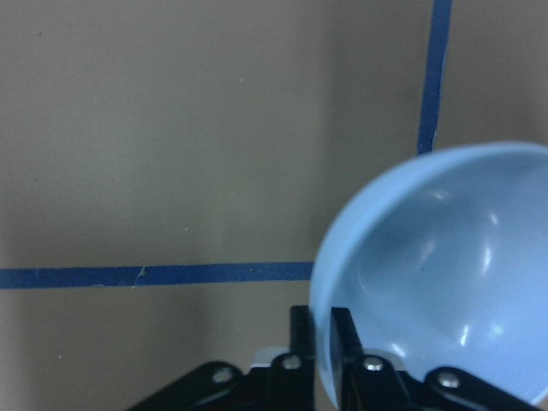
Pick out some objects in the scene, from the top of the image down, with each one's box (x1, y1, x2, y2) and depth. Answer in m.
blue tape: [417, 0, 452, 155]; 0.199 m
blue tape: [0, 262, 313, 289]; 0.202 m

